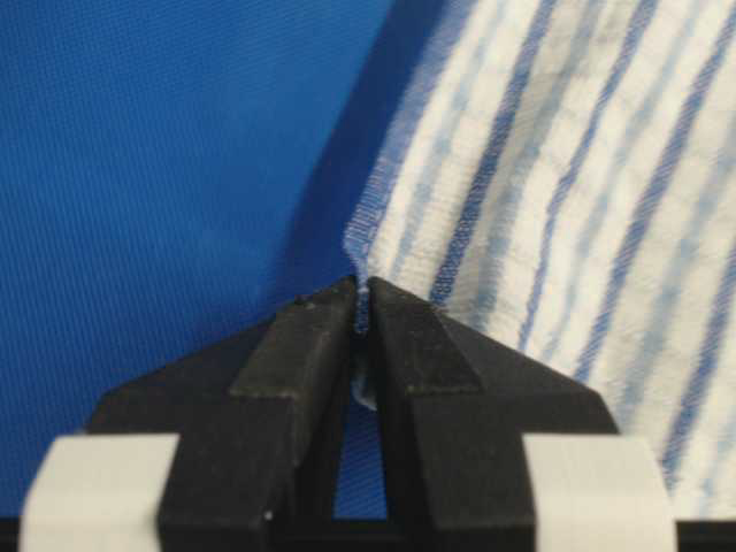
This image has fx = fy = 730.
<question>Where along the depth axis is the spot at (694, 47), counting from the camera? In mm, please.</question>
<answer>208 mm.</answer>
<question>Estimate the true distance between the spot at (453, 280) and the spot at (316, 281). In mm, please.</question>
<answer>34 mm.</answer>
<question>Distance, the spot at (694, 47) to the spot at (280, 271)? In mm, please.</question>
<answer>134 mm.</answer>
